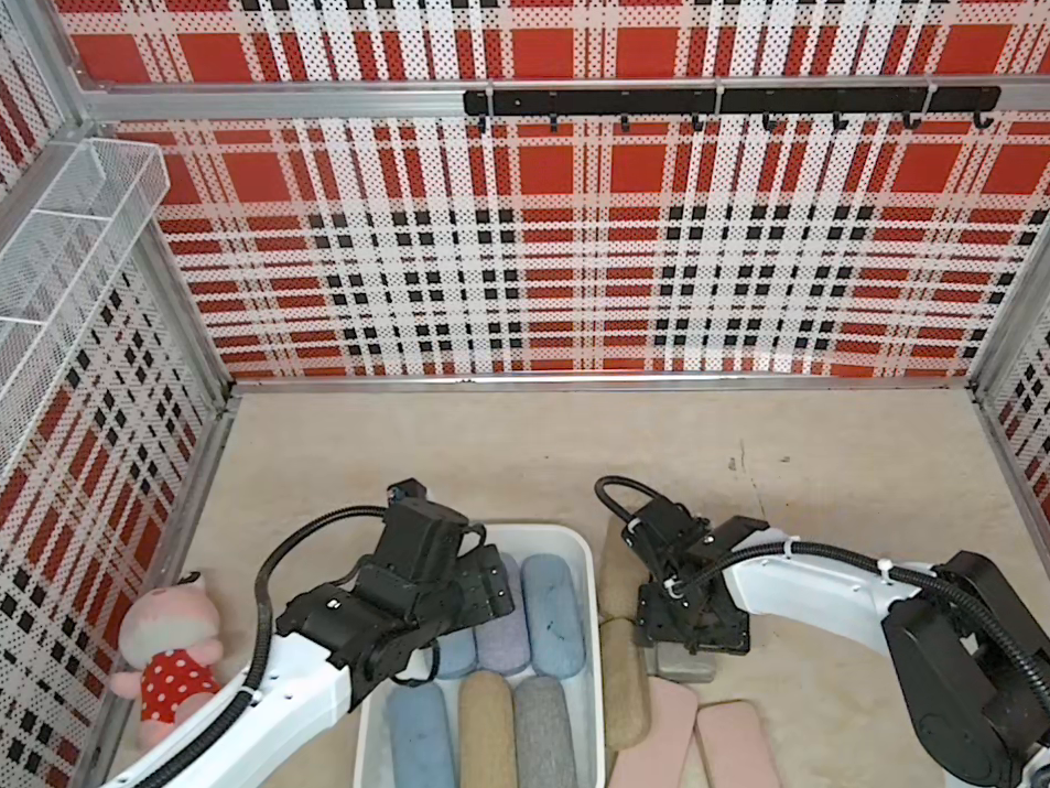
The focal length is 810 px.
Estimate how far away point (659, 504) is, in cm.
80.0
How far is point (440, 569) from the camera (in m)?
0.644
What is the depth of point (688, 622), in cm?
81.0
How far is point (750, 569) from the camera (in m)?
0.659
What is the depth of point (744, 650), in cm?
87.1
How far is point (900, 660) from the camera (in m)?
0.521
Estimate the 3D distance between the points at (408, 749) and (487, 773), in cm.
9.0
